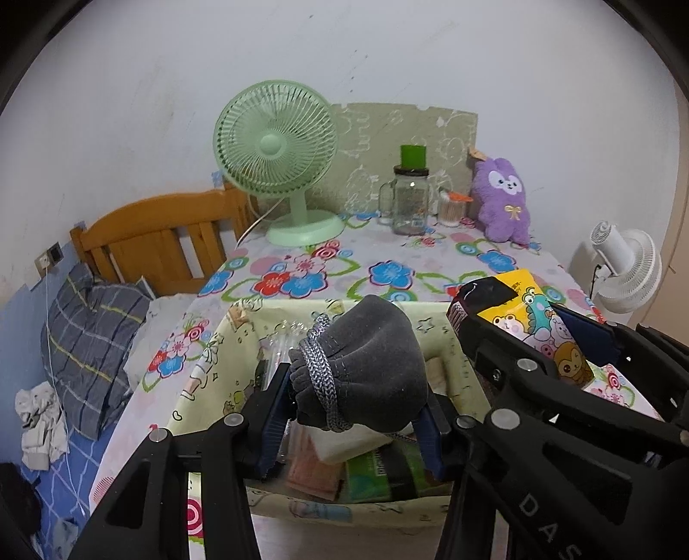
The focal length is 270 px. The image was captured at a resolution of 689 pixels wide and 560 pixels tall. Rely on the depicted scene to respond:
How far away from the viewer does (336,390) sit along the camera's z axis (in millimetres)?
90

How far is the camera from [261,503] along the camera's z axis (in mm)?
91

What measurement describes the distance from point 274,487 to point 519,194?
673 millimetres

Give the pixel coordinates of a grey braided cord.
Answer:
(321, 375)

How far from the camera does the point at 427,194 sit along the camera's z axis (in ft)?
1.599

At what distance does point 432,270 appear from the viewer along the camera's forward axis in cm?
42.0

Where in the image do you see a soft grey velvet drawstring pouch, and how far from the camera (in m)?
(366,366), 0.095 m

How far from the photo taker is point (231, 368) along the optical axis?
19.3cm

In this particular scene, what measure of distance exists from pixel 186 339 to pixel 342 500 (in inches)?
11.27

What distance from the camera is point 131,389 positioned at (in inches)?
21.71

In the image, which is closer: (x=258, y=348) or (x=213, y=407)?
(x=213, y=407)

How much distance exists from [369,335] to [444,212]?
55.1cm

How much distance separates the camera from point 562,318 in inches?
3.92

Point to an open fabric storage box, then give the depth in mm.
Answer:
[203, 371], 160 mm

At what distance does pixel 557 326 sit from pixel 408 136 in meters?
0.589

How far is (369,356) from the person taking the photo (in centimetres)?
9.7

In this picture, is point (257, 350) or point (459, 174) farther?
point (459, 174)

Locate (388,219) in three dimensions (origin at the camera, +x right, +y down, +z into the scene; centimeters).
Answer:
(10.0, -19.6, 61.1)

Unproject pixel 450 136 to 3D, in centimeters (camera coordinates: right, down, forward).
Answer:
(24.8, -39.4, 51.0)

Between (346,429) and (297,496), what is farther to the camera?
(297,496)
